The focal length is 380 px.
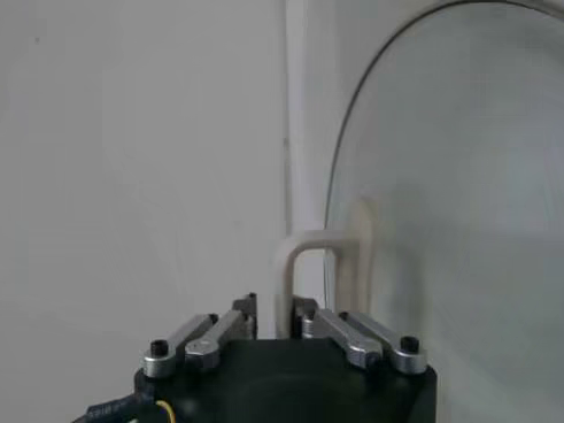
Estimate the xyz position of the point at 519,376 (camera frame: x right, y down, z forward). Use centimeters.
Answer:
(9.1, 6.3, 15.1)

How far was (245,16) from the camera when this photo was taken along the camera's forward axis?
0.50 metres

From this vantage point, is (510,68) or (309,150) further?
(309,150)

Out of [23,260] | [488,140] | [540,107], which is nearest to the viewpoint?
[540,107]

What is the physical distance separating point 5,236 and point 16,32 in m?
0.26

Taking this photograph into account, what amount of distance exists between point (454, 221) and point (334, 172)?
0.17 metres

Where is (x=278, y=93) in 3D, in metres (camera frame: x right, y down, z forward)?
(-0.006, -0.160, 0.521)

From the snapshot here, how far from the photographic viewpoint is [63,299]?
483 millimetres

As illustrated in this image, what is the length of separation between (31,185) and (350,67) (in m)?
0.42

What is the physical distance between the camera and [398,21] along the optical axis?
0.738 feet

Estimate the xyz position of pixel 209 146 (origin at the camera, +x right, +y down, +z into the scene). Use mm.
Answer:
(-99, -88, 508)

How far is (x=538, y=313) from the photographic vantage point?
14.2 centimetres

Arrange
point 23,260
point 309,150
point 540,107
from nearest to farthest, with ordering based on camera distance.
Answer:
point 540,107
point 309,150
point 23,260

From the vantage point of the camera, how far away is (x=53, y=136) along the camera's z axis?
466mm

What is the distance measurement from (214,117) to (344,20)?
24.7 cm

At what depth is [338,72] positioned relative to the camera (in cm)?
32.5

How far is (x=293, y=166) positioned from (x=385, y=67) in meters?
0.27

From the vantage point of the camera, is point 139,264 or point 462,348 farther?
point 139,264

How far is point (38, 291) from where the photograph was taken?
0.48 meters

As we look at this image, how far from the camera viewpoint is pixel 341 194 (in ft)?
1.08

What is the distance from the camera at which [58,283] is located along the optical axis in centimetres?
48.0

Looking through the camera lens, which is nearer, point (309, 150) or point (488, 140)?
point (488, 140)

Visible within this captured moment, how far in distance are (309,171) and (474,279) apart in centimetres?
27.4
